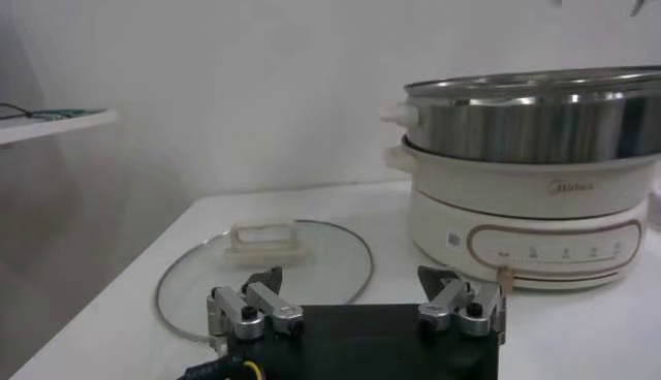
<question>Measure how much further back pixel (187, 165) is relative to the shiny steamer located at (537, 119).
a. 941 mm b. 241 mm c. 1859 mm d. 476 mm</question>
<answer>d</answer>
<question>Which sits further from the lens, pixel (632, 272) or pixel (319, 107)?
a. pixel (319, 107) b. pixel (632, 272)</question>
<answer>a</answer>
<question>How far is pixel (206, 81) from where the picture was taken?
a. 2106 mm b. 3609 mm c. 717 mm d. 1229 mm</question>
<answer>c</answer>
